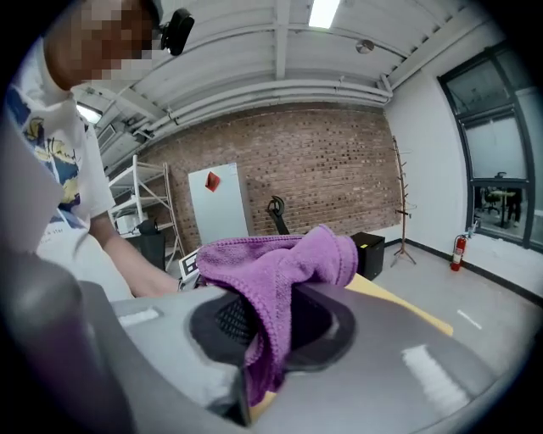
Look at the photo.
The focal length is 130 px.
I want the one farther from the camera, point (268, 140) or point (226, 191). Point (268, 140)
Roughly how far is point (381, 221) from point (288, 135) in the actual scene? Approx. 1.98 m
What is the depth value of point (288, 135)? Approx. 1.61 m
Given 0.91 m, is point (390, 214) nearer the camera than that? (yes/no) No
Between point (390, 214) and point (268, 140), how far is it? Approx. 2.28 m
the depth at point (381, 221)? Approx. 1.76 m
